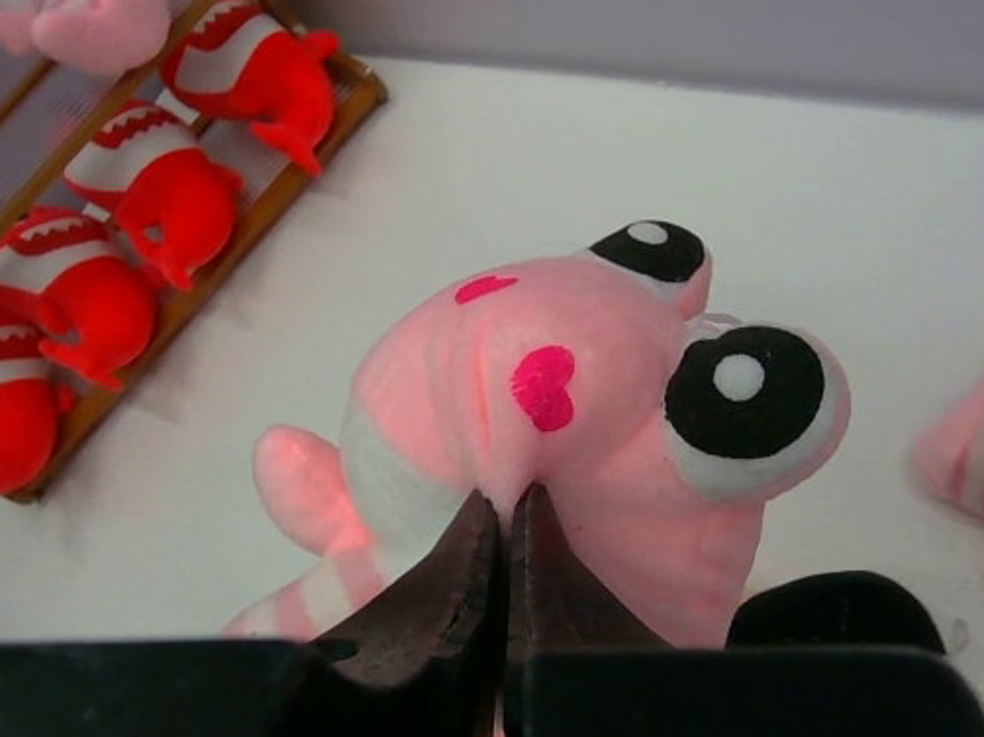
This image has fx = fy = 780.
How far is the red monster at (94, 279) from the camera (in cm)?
68.4
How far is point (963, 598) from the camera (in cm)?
39.4
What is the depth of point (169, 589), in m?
0.589
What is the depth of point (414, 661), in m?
0.070
